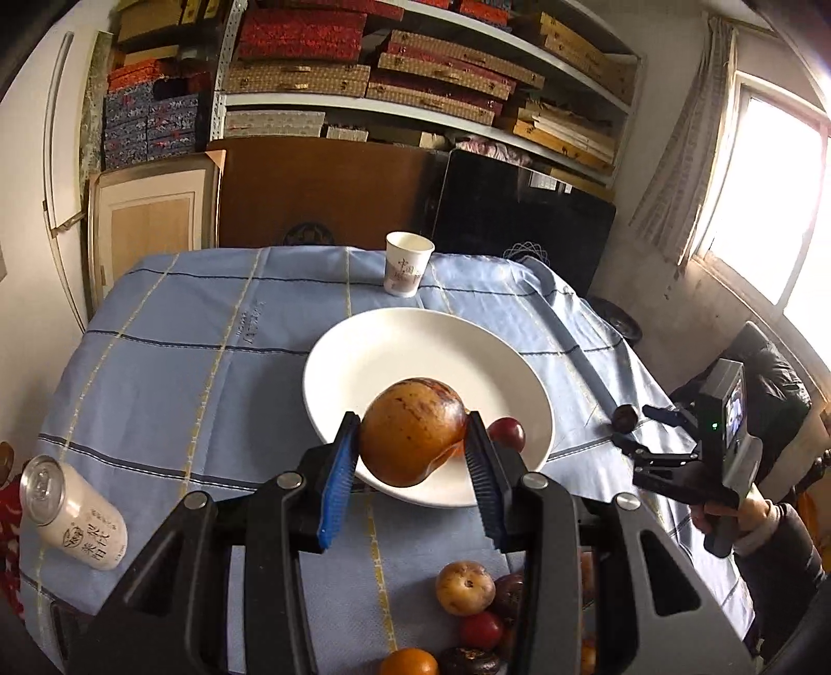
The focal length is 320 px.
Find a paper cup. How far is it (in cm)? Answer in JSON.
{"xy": [408, 252], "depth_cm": 43.6}
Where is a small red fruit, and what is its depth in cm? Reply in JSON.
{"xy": [506, 430], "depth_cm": 27.3}
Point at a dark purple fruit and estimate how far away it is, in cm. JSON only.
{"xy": [506, 603], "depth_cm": 16.7}
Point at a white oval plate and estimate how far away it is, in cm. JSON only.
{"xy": [379, 348], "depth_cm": 36.7}
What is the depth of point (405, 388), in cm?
11.3
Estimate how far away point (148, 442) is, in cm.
20.9
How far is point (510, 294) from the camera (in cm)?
58.5
